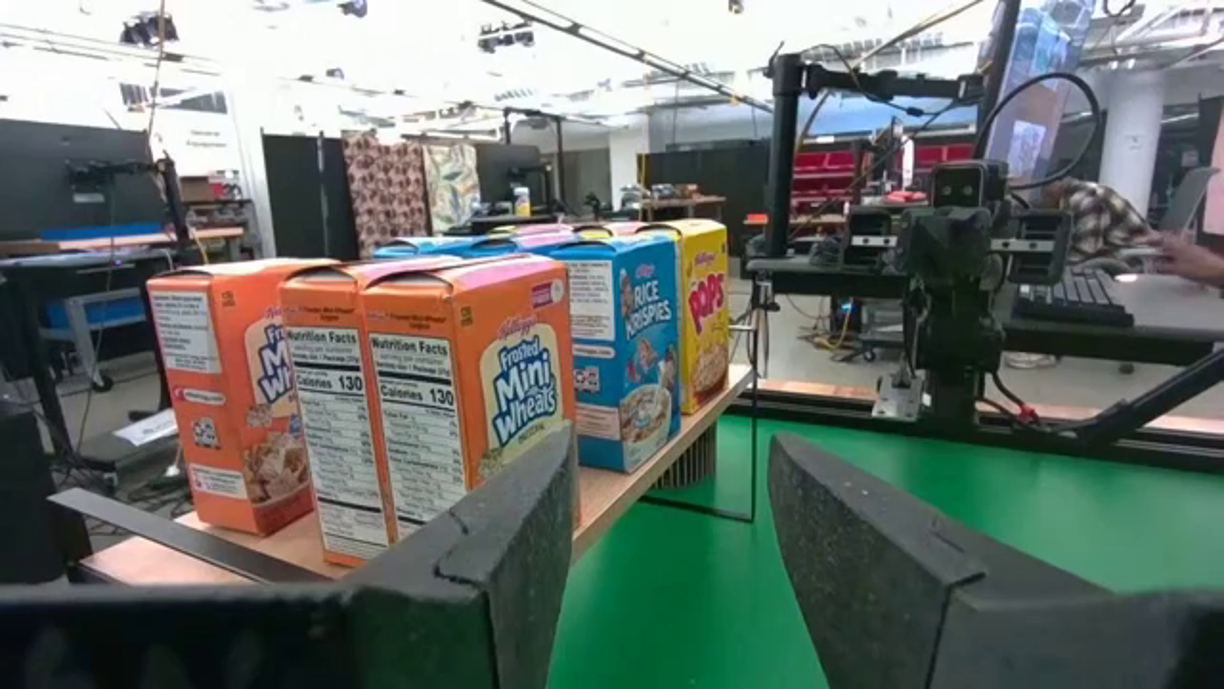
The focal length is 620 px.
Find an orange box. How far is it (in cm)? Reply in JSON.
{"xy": [469, 381], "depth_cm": 20.9}
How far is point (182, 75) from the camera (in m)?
4.56
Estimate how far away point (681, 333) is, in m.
0.40
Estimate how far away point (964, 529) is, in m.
0.07
